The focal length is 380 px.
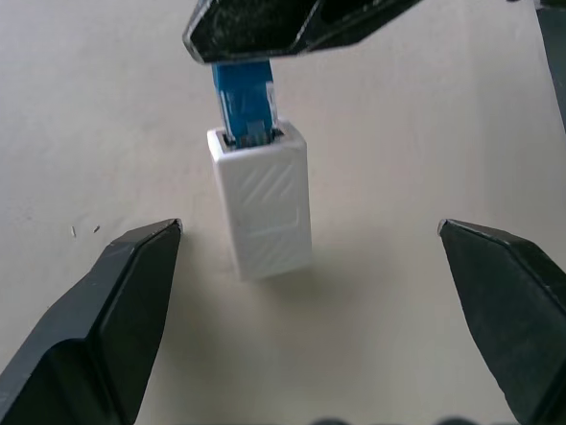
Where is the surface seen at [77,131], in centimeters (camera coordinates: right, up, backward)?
(-5.7, 2.2, -10.4)

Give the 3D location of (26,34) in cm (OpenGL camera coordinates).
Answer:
(-7.4, 5.2, -10.8)

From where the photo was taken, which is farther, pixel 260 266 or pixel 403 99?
pixel 403 99

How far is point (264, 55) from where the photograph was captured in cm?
7.0

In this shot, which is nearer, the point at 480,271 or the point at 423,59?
the point at 480,271

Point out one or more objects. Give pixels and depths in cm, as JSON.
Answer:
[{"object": "white coupler", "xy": [263, 206], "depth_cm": 8.9}]

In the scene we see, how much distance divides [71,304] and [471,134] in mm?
149

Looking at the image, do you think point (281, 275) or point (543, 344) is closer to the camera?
point (543, 344)

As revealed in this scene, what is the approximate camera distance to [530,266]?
0.071 meters

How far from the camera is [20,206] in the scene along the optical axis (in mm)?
95

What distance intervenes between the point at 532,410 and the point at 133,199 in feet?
0.330

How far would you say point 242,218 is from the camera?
8.9 centimetres

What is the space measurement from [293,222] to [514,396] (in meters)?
0.057

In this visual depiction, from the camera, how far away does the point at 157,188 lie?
0.105 m

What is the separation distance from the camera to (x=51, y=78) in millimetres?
106

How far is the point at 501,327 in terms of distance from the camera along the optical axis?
0.077m

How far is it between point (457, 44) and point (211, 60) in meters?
0.145

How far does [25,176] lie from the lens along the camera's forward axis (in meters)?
0.098
